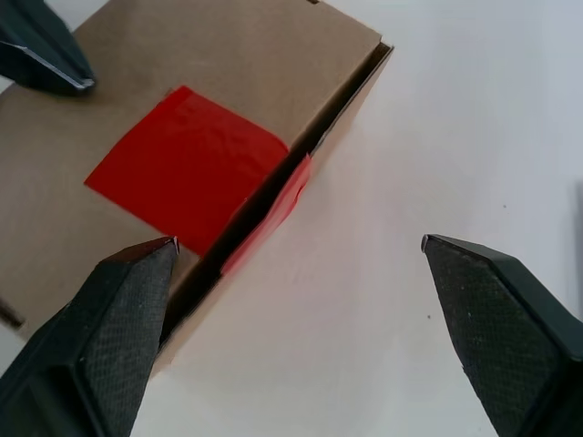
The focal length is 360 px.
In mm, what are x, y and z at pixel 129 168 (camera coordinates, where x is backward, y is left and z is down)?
(-110, 48, -15)

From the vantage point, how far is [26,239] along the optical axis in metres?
0.099

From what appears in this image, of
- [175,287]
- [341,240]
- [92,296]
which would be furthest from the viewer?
[341,240]

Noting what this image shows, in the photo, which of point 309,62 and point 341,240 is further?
point 341,240

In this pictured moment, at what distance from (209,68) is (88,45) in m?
0.043

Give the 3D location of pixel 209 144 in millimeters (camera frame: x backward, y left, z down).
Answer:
(-113, 24, -23)

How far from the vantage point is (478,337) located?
0.076 m

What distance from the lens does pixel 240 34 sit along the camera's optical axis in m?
0.128

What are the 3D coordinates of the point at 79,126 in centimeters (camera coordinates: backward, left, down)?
(-11.3, 6.6, -2.9)

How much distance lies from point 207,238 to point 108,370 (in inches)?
1.89

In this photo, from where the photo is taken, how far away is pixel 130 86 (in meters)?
0.119

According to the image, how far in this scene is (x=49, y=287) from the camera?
0.314 ft

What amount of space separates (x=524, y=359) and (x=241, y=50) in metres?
0.120

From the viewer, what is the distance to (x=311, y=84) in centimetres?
12.3

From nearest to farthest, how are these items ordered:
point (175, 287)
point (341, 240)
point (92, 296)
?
point (92, 296) → point (175, 287) → point (341, 240)

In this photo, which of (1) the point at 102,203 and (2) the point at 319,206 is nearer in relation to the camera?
(1) the point at 102,203

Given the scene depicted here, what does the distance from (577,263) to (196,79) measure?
0.194 m

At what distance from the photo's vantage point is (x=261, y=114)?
4.66 inches

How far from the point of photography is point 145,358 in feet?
0.254

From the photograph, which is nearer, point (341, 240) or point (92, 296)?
point (92, 296)

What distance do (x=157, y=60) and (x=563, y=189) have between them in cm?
20.3

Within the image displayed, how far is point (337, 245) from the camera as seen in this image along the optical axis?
0.173 metres
